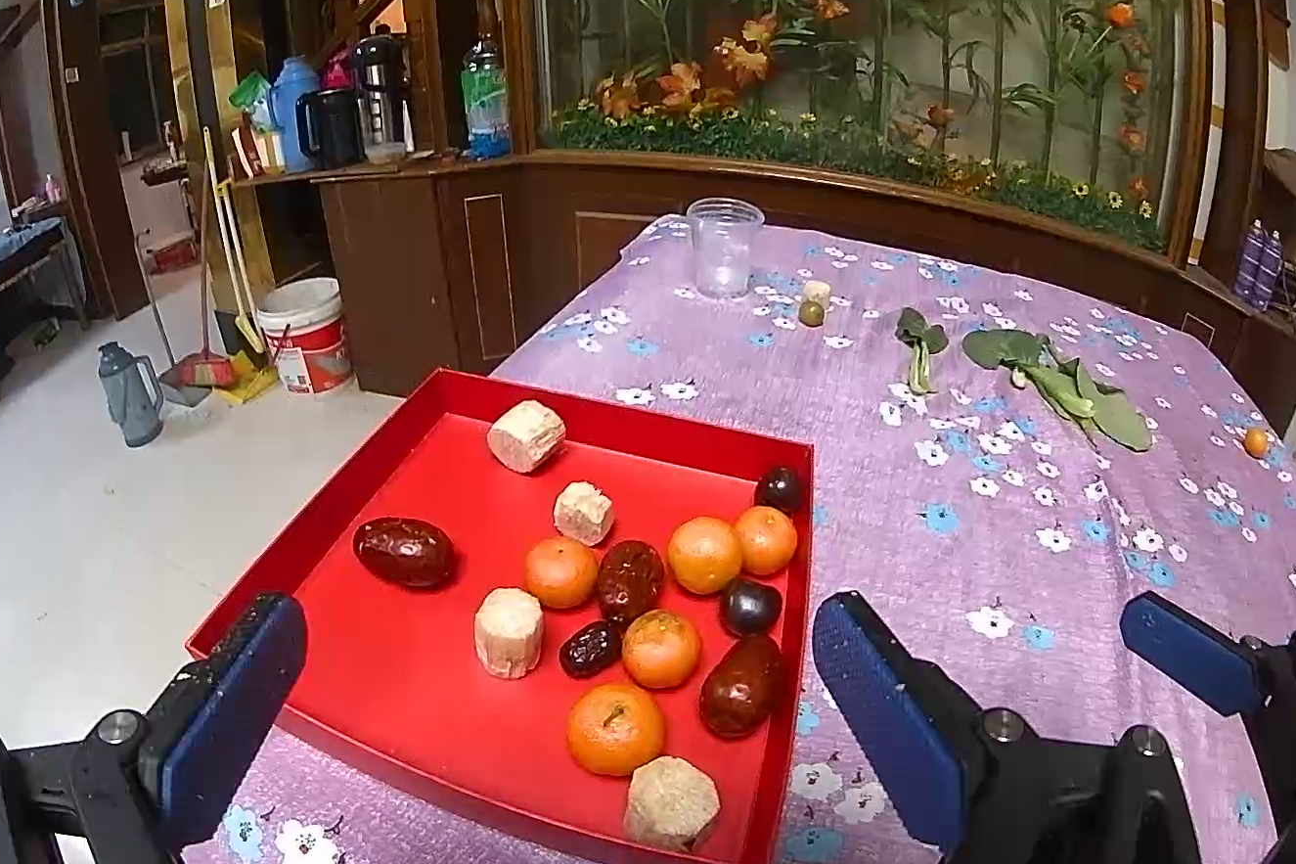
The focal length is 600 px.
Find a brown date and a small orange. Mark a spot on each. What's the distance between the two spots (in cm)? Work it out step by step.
Brown date: pixel (408, 553), depth ≈ 26.5 cm
Small orange: pixel (614, 725), depth ≈ 19.0 cm
Offset across the image ≈ 9.9 cm
Depth offset = 26.5 - 19.0 = 7.5 cm
Distance = √(offset across the image² + depth offset²) = √(9.9² + 7.5²) = 12.4 cm
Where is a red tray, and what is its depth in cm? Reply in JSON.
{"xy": [392, 694], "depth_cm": 22.7}
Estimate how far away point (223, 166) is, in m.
1.683
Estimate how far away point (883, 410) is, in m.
0.391
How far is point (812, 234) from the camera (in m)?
0.725
